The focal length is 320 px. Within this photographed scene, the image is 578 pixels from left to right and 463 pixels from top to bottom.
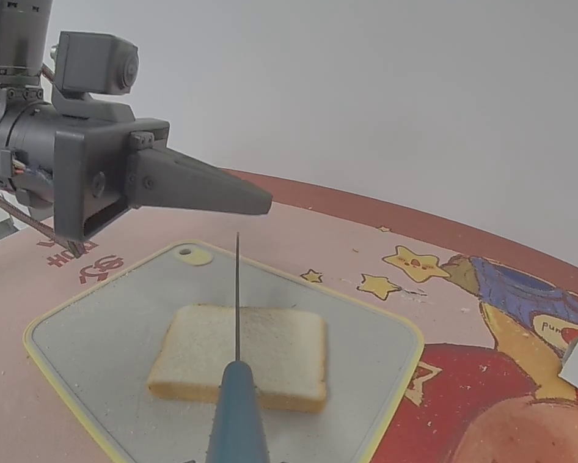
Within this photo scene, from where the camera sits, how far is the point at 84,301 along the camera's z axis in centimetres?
23.1

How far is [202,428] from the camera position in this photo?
5.48 inches

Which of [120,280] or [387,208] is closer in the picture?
[120,280]

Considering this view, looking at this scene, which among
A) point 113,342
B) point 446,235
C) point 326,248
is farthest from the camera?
point 446,235

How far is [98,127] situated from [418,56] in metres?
0.41

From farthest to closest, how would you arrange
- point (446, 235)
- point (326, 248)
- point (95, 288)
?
point (446, 235) > point (326, 248) > point (95, 288)

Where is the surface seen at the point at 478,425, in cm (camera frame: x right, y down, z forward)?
(11.6, 10.6, 15.1)

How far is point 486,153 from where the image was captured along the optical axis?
15.14 inches

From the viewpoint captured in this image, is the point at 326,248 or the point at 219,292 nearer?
the point at 219,292

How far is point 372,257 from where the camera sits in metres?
0.32

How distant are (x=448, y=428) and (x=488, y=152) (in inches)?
13.93

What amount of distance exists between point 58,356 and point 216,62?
0.56m

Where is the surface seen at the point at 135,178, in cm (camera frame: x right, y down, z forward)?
(-7.8, -3.0, 15.4)

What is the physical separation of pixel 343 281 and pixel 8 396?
0.910ft

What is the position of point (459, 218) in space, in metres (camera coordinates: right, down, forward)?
(0.236, -0.025, 0.428)

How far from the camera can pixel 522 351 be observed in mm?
208

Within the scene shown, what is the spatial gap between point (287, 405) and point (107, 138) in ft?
0.52

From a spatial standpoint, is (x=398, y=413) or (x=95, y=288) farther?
(x=95, y=288)

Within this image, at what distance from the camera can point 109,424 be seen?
0.437ft

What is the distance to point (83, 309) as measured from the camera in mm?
222

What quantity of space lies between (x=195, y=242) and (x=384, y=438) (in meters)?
0.26

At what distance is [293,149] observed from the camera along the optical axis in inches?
21.30

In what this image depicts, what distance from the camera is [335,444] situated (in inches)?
5.39
